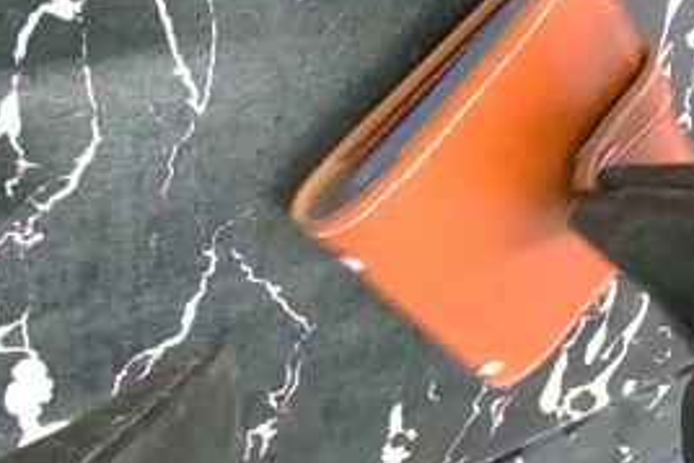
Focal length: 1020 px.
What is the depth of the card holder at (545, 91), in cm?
22.9
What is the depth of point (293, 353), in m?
0.228
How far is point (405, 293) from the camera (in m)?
0.218
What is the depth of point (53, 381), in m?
0.187
